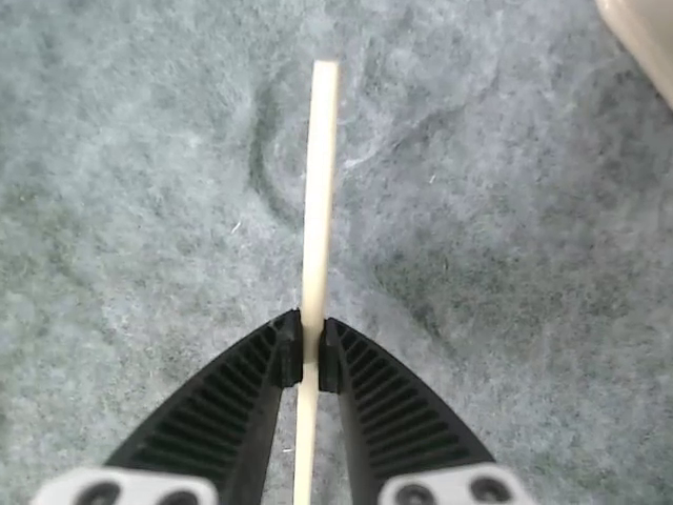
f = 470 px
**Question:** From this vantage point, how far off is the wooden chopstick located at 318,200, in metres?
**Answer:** 0.114 metres

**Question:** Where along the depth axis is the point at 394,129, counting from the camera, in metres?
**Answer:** 0.145 metres

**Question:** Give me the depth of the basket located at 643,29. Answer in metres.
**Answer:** 0.132 metres

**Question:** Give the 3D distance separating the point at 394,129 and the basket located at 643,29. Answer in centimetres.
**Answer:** 7.3 centimetres

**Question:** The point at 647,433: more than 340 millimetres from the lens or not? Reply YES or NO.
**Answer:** NO

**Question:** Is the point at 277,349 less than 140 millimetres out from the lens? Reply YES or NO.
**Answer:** YES

